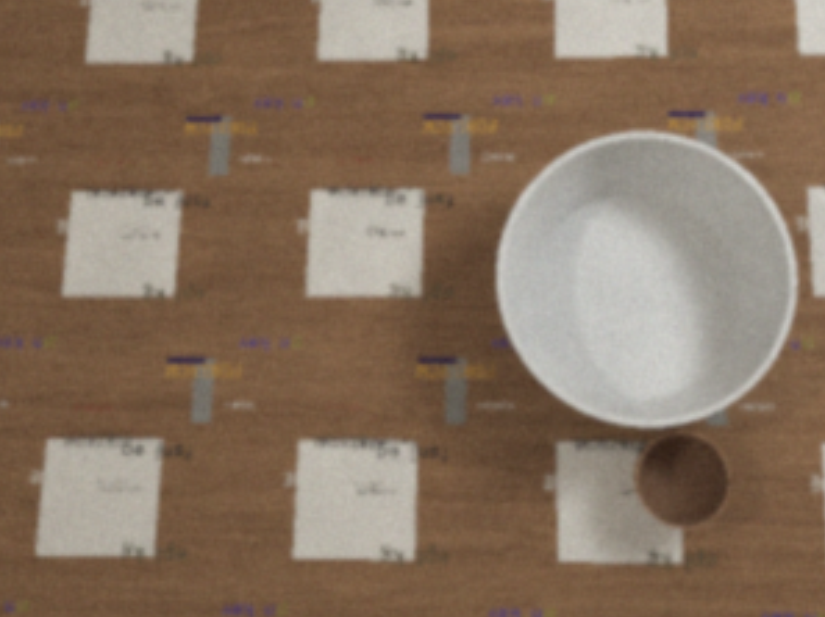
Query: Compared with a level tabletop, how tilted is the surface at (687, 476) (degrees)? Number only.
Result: 0
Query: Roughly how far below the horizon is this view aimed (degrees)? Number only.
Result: 79
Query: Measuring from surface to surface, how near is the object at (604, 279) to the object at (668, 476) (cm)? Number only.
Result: 0.7
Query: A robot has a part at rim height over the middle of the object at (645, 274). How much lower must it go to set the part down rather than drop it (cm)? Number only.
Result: 8.3
